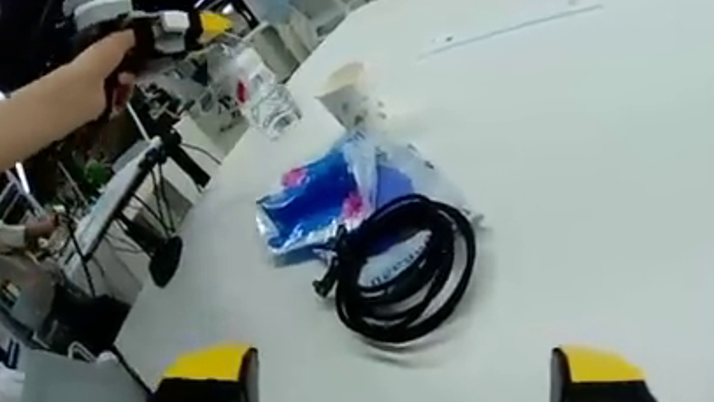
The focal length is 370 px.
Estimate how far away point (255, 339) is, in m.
0.304
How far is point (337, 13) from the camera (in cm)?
270.9
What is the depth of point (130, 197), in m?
0.542
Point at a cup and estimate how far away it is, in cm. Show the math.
Pixel: (349, 100)
Opposite edges: (331, 111), (371, 90)
Span in the image = √((371 - 331)² + (111 - 90)²) = 45 px
Actual span ≈ 5.1 cm
Depth = focal length × actual span / span in the image = 370 × 5.1 / 45 = 41.9 cm
